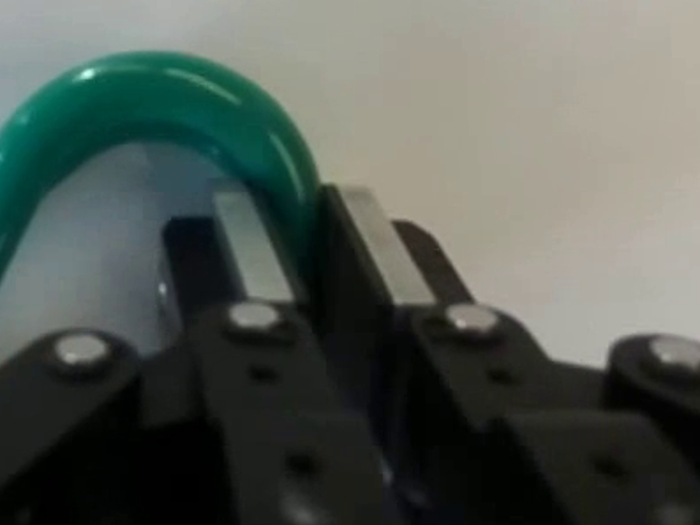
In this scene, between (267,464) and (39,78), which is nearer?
(267,464)

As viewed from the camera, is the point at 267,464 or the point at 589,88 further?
the point at 589,88

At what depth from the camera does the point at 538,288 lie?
0.186 meters

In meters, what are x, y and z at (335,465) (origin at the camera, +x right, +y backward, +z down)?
(-0.002, -0.102, 0.016)

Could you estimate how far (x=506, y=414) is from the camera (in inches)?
4.42

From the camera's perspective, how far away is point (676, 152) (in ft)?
0.611

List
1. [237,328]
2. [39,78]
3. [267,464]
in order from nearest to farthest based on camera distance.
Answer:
[267,464], [237,328], [39,78]

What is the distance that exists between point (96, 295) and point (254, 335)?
5.7 cm

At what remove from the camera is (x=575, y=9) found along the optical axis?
17.9 centimetres

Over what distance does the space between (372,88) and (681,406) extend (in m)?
0.066

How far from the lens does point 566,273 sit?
0.187 metres

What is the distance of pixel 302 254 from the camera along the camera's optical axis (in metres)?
0.172

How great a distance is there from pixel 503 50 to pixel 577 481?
3.46 inches

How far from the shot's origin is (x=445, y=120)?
17.8cm

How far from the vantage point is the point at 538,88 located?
0.591ft

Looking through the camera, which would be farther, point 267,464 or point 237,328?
point 237,328

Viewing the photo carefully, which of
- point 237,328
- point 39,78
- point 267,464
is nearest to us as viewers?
point 267,464

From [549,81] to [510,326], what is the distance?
0.053 m

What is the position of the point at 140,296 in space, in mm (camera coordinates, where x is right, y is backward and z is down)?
(-31, -178, 5)

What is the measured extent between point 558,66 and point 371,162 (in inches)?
1.15

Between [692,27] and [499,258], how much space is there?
4.2 centimetres

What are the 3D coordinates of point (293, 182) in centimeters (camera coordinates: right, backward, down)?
(-0.8, -16.9, -1.1)

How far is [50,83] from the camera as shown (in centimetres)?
16.0
